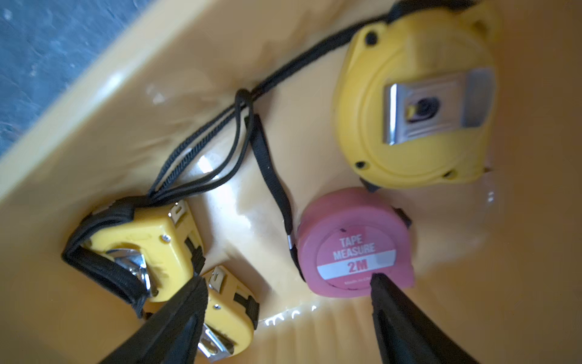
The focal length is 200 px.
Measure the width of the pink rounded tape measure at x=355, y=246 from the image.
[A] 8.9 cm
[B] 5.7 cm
B

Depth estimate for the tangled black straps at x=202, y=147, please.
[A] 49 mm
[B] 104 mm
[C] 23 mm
B

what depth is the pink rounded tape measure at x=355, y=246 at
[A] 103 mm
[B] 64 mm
A

